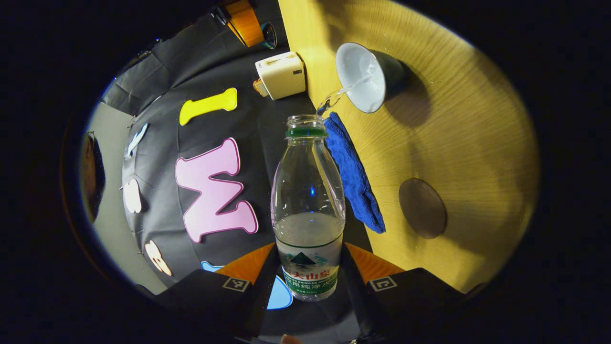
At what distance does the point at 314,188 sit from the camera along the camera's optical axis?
9.8 cm

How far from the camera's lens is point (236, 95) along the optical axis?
52.5cm

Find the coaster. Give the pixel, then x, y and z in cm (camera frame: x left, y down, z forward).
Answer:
[422,208], at (-13.5, 4.5, 14.3)

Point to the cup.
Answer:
(365, 78)

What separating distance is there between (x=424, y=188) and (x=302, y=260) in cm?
14.6

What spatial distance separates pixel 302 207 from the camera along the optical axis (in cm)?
9.7

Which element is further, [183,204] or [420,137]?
[183,204]

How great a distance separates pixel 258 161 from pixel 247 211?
18.2 centimetres

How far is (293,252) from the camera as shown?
0.100m

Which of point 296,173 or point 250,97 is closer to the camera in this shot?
point 296,173

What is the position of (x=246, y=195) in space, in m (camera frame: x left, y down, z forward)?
(0.192, 0.070, 0.445)

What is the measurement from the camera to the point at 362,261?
9.6 centimetres

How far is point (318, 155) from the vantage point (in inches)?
4.02

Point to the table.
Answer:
(478,143)

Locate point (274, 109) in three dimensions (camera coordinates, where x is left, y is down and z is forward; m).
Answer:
(0.130, -0.280, 0.527)

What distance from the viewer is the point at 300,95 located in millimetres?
554

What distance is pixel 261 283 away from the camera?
7.4 centimetres

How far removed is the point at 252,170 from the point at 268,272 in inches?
16.29

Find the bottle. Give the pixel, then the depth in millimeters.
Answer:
(308, 210), 97 millimeters

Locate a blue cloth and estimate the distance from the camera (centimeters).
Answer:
(353, 174), 35.4 centimeters

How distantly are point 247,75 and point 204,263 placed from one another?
939 millimetres

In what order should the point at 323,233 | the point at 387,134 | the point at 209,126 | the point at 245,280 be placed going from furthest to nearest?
the point at 209,126 → the point at 387,134 → the point at 323,233 → the point at 245,280
